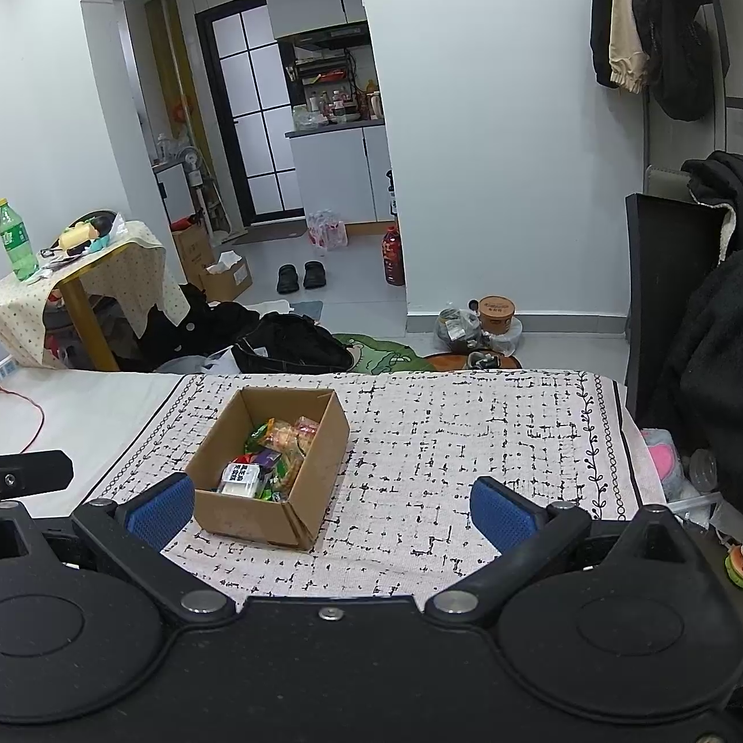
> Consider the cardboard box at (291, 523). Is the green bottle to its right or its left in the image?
Left.
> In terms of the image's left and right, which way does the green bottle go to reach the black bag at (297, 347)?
Right.
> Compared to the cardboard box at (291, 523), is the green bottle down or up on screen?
Up.
